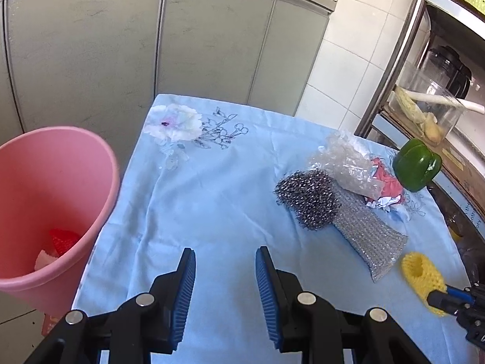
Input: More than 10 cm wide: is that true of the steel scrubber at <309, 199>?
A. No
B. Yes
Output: A.
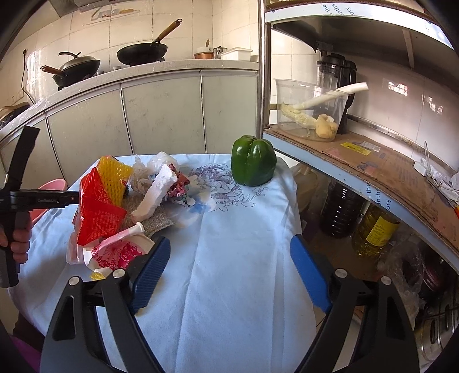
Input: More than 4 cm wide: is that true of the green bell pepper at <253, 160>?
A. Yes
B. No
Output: A.
